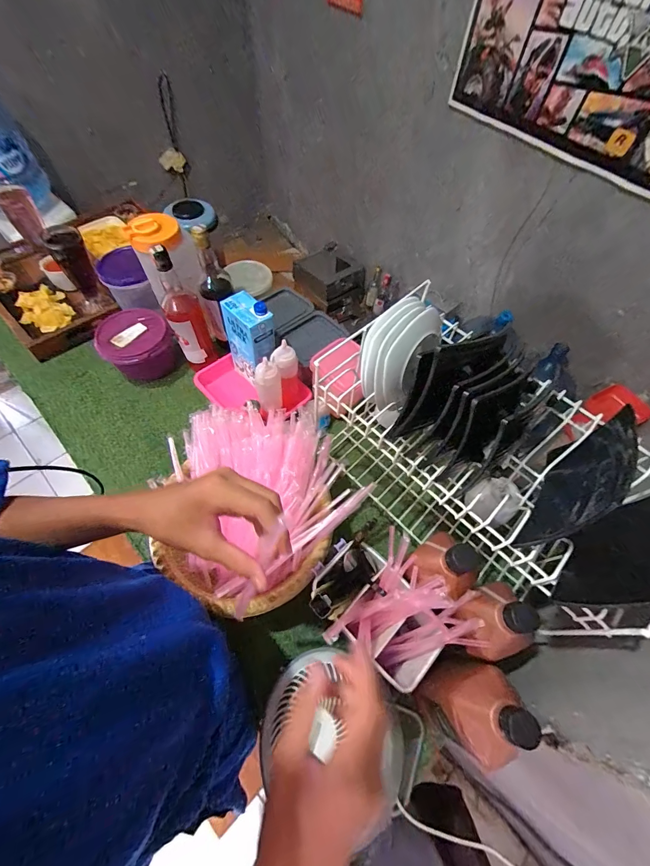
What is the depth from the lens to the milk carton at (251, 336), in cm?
73.0
